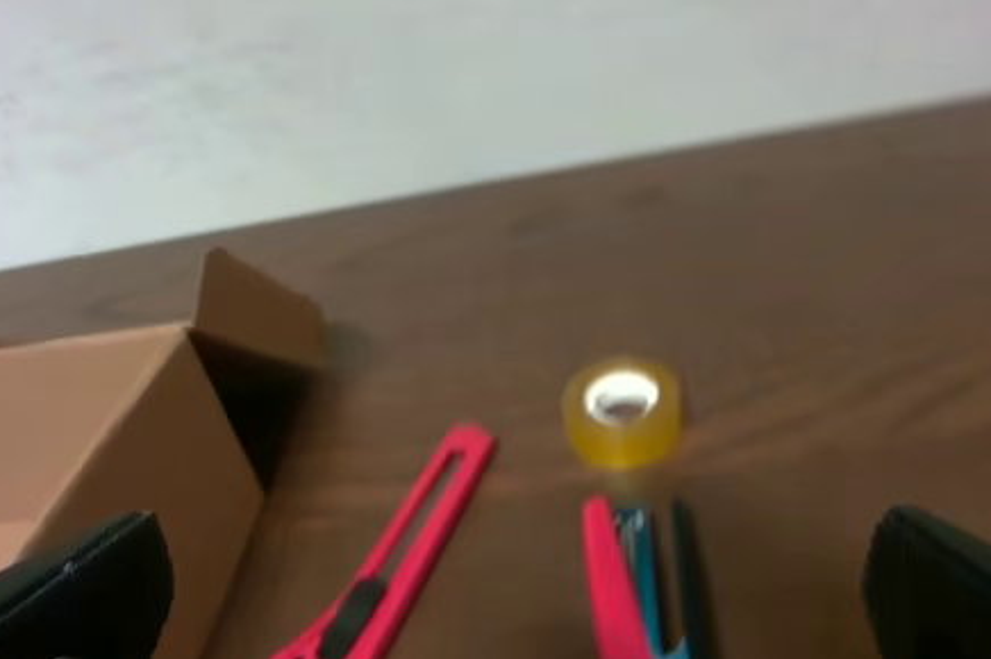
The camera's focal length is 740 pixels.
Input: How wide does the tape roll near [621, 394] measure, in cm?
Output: roughly 5 cm
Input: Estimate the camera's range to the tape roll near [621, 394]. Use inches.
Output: roughly 14 in
